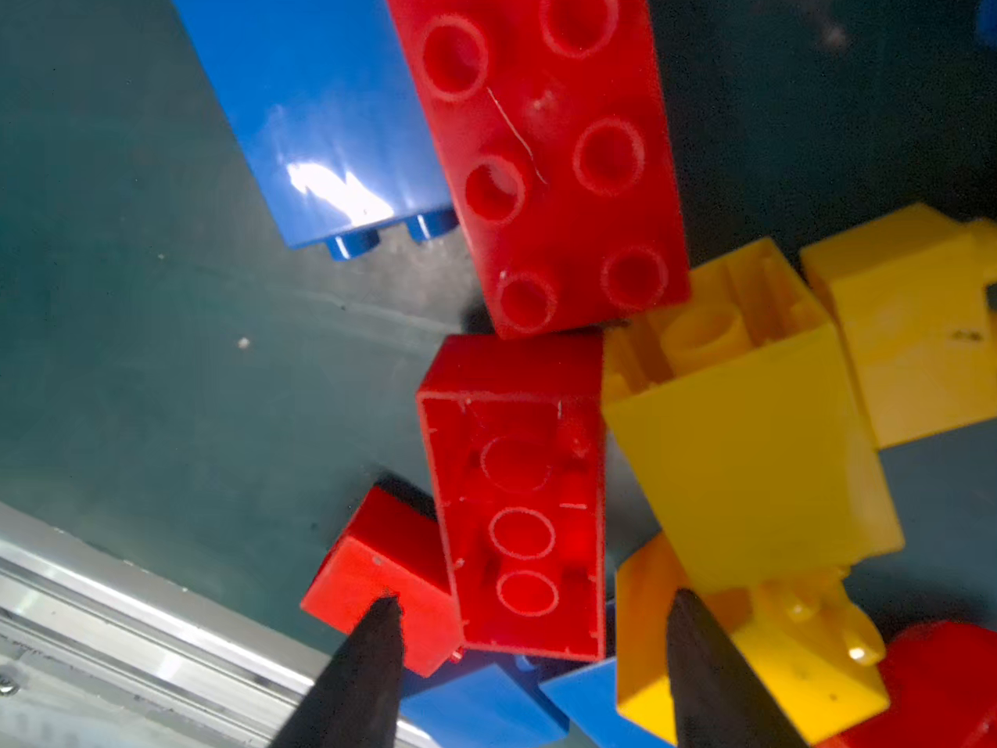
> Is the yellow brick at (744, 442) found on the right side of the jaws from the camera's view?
Yes.
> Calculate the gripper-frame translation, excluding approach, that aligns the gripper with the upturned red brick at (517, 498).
Right: 0.1 cm; up: 1.8 cm.
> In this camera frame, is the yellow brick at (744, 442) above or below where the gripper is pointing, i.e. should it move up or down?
Up.
